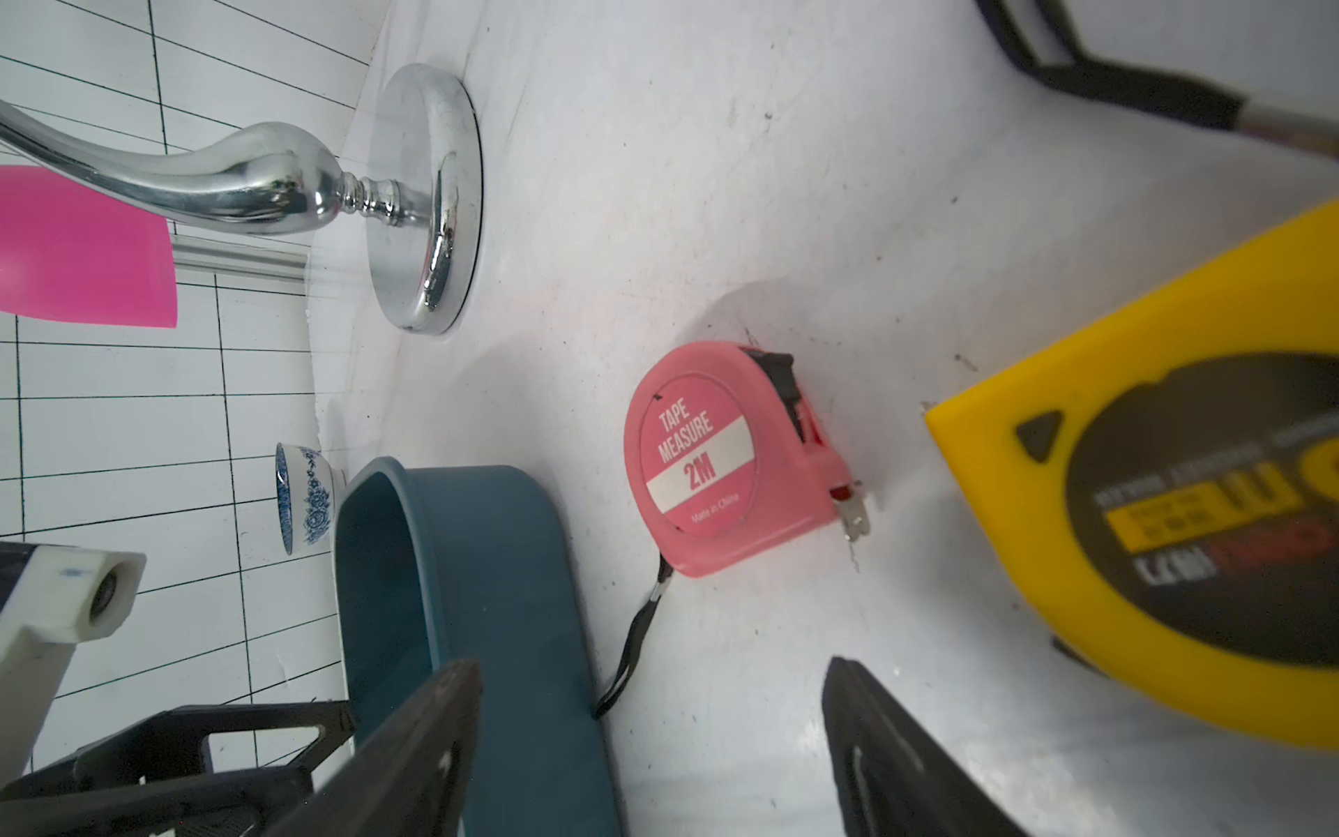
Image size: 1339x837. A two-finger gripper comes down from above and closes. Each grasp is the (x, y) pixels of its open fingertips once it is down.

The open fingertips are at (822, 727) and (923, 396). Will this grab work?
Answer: No

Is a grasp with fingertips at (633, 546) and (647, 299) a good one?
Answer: No

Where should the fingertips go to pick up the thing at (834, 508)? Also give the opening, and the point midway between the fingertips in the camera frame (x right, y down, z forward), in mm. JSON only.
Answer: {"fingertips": [[672, 345], [777, 589]], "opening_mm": 76, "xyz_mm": [21, 11, 142]}

